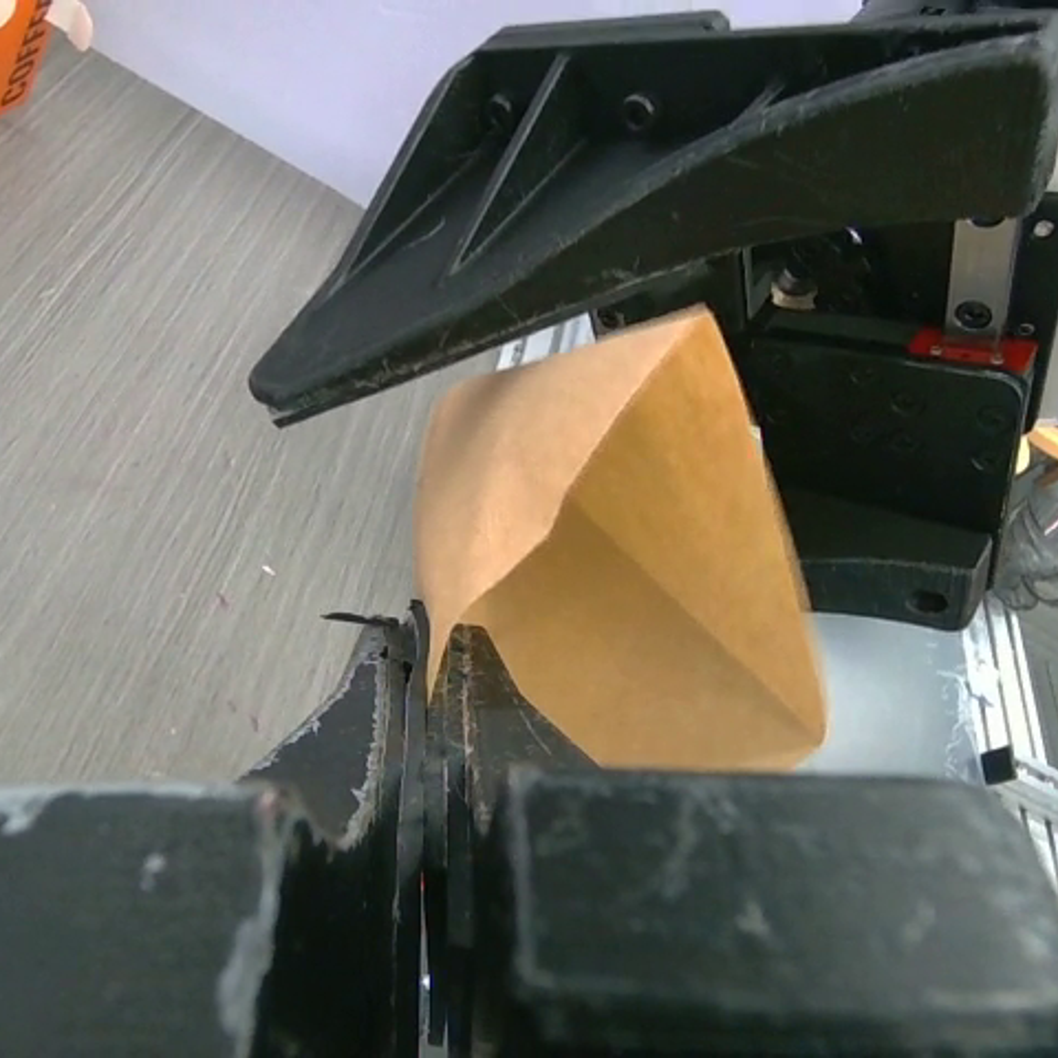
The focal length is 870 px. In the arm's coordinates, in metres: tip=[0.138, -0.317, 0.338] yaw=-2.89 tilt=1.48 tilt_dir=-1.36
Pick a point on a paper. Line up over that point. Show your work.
Paper: at (596, 519)
Where the gripper would land: (429, 639)
Gap right in the picture ≈ 0.009 m
Gap up in the picture ≈ 0.004 m
Picture right, in the arm's axes = (cos(yaw), sin(yaw)) = (cos(-2.89), sin(-2.89)) = (-0.969, -0.249)
Picture up, in the arm's axes = (-sin(yaw), cos(yaw)) = (0.249, -0.969)
Move = gap right × picture right + gap up × picture up = 0.009 × (-0.969, -0.249) + 0.004 × (0.249, -0.969) = (-0.008, -0.006) m
Goal = tip + move = (0.138, -0.317) + (-0.008, -0.006) = (0.130, -0.323) m
Distance to move = √((-0.008)² + (-0.006)²) = 0.010 m
Lined up before moving (within 0.02 m)? 0.010 < 0.02, so yes
